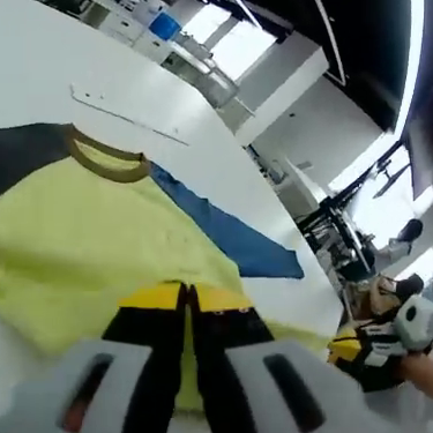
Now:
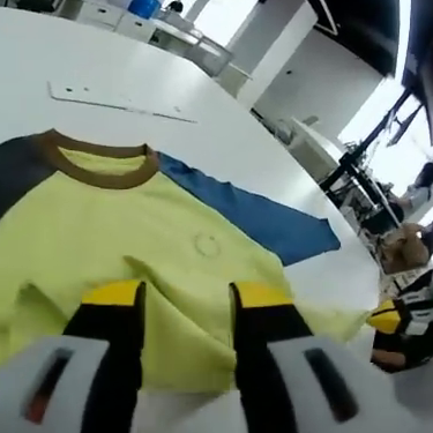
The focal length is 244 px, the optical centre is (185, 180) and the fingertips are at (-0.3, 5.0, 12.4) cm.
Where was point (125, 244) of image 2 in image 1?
[112, 221]
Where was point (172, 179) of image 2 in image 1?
[158, 184]
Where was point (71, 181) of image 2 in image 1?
[79, 166]
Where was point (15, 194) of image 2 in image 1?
[34, 165]
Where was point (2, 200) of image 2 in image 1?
[24, 167]
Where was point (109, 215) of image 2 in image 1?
[103, 199]
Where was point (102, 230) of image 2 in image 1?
[96, 207]
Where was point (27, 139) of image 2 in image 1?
[50, 126]
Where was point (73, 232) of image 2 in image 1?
[74, 202]
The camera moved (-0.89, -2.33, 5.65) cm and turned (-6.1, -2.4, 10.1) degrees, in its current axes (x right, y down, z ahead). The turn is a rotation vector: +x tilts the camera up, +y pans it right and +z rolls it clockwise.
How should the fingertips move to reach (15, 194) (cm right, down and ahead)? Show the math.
Match in image 1: (34, 165)
Lens distortion: too large to triangulate
Depth ≈ 16.0 cm
Right of the camera ≈ -13.5 cm
Down from the camera ≈ 1.1 cm
Offset = (right, down, depth) − fingertips = (-13.5, 1.1, 16.0) − (-0.3, 5.0, 12.4) = (-13.2, -3.9, 3.6) cm
Between the fingers? no
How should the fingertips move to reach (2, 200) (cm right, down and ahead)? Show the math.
Match in image 1: (24, 167)
Lens distortion: too large to triangulate
Depth ≈ 15.0 cm
Right of the camera ≈ -14.2 cm
Down from the camera ≈ 1.5 cm
Offset = (right, down, depth) − fingertips = (-14.2, 1.5, 15.0) − (-0.3, 5.0, 12.4) = (-13.9, -3.5, 2.6) cm
Between the fingers? no
